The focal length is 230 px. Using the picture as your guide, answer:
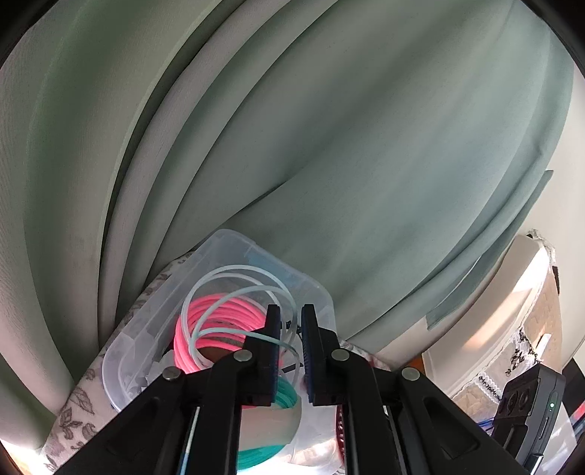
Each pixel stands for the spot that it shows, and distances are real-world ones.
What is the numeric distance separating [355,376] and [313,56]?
39.9cm

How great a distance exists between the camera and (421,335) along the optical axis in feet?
1.76

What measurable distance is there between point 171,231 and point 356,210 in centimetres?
34.2

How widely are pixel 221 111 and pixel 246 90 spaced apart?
0.05 metres

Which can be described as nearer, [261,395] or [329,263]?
[261,395]

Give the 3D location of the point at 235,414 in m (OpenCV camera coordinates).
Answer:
(-0.016, 0.050, 0.049)

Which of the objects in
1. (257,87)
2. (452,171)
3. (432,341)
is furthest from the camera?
(432,341)

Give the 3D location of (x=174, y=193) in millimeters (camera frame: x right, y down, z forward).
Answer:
(-177, -69, 310)

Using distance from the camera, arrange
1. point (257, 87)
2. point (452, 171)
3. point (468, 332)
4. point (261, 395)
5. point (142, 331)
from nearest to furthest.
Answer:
point (261, 395)
point (142, 331)
point (257, 87)
point (452, 171)
point (468, 332)

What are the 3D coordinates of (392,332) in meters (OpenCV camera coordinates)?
(0.266, 0.248, 0.531)

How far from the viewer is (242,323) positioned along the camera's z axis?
0.14 metres

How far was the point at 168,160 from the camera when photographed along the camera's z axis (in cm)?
27.2

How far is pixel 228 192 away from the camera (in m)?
0.39

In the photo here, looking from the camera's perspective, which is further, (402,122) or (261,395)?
(402,122)

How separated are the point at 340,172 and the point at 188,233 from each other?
0.968 feet

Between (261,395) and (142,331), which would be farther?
(142,331)

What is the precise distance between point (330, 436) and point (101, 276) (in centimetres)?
44.1

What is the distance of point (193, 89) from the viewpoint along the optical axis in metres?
0.17

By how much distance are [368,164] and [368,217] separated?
10.0 centimetres

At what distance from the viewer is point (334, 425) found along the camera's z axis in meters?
0.31

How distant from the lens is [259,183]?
0.39 metres

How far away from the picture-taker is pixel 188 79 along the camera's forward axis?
15.8 centimetres

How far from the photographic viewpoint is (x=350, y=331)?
1.725 ft
